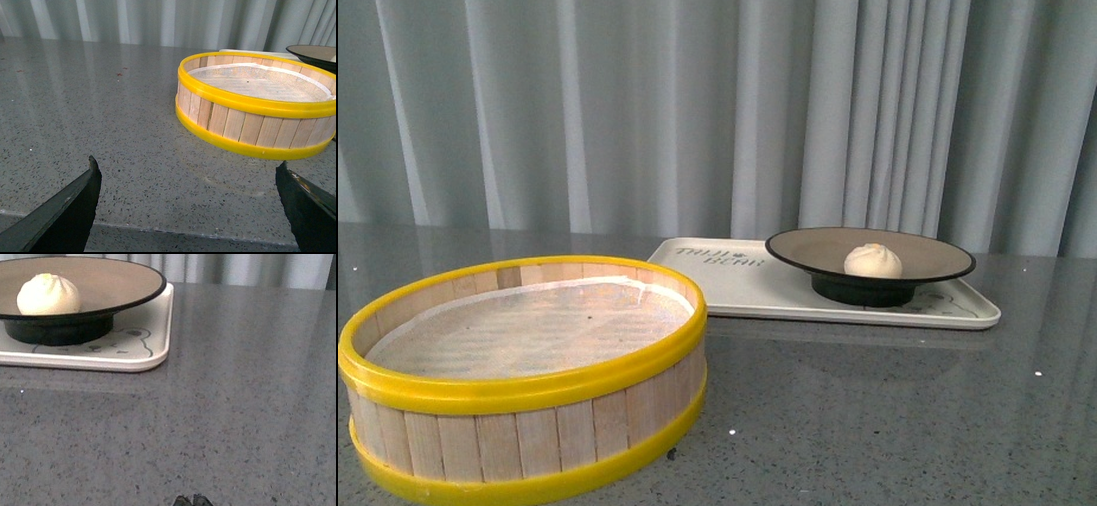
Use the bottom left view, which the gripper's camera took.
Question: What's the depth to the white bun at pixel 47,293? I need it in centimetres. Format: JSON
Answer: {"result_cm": 37.6}

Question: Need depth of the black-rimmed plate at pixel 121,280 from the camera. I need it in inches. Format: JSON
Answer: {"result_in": 18.8}

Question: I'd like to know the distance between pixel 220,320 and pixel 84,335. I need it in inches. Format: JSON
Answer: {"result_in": 7.4}

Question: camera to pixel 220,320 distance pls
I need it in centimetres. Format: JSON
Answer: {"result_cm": 51.5}

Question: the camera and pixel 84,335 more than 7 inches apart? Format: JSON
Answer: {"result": true}

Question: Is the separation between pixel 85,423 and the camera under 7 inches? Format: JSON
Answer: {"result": false}

